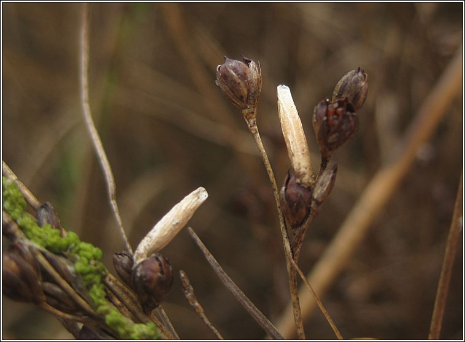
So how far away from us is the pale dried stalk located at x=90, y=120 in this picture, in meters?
0.043m
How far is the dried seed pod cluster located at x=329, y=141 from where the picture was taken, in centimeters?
3.6cm
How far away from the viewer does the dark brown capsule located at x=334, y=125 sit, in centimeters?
3.6cm
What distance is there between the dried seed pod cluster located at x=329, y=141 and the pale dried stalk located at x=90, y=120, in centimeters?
1.5cm
